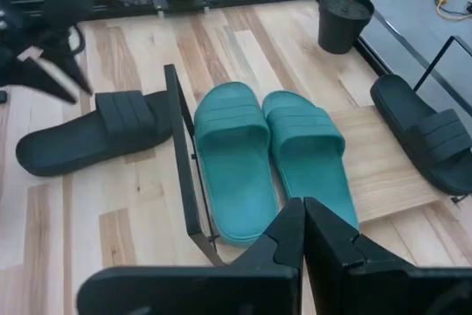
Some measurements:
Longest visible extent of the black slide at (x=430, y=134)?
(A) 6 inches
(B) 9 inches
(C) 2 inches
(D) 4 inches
(B) 9 inches
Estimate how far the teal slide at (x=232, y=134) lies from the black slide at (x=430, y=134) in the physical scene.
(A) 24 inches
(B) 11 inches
(B) 11 inches
